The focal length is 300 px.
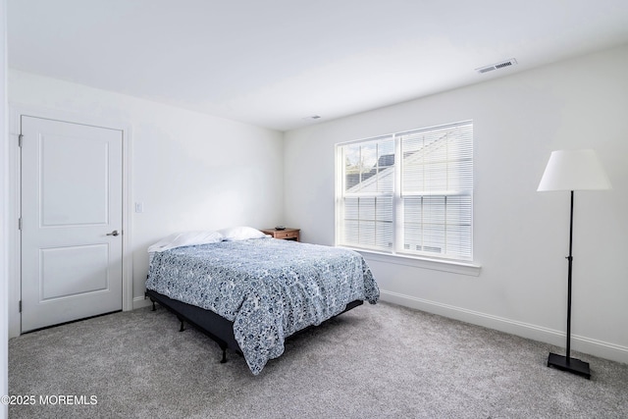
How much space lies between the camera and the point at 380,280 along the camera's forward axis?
3.81 meters

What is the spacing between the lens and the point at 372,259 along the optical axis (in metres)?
3.91

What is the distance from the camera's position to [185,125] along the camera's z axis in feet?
12.7

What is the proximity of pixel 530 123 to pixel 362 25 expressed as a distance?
1.83 meters

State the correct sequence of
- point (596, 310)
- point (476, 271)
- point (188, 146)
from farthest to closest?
point (188, 146) > point (476, 271) > point (596, 310)

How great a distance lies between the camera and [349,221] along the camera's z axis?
14.0 ft

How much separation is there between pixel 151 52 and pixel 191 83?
62 centimetres

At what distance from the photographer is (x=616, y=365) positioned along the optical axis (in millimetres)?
2258

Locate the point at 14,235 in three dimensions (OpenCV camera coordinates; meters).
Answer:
(-2.80, 0.24, 2.76)

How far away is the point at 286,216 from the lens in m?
5.06

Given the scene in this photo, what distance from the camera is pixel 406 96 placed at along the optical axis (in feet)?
11.1

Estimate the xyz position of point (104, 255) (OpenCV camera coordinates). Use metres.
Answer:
(-2.33, 0.51, 3.28)

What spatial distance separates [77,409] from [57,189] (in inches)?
85.5

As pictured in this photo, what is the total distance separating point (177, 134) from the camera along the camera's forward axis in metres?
3.79

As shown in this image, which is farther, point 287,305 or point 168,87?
point 168,87

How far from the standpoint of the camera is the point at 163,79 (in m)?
2.94

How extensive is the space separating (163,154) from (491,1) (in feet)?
11.6

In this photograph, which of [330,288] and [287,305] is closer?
[287,305]

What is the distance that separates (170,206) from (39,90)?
1646mm

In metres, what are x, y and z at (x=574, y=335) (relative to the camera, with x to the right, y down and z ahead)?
(2.21, 1.07, 2.51)

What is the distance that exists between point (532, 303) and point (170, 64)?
3921 mm

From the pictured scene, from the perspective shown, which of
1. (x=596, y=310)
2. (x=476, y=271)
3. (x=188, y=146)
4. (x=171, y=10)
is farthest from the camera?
(x=188, y=146)
